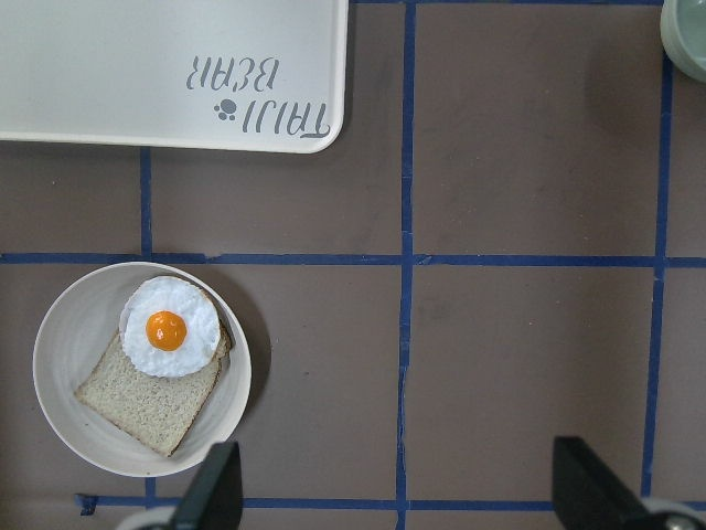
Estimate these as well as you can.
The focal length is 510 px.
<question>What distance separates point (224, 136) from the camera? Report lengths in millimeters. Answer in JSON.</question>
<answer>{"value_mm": 471}</answer>
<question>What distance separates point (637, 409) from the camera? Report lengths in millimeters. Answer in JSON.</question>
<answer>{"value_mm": 488}</answer>
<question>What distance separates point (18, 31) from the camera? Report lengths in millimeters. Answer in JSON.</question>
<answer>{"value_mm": 466}</answer>
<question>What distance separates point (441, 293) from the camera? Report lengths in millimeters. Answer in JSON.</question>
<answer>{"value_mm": 482}</answer>
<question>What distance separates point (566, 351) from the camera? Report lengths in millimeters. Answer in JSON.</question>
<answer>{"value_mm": 485}</answer>
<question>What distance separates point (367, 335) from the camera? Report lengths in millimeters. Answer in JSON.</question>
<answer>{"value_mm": 486}</answer>
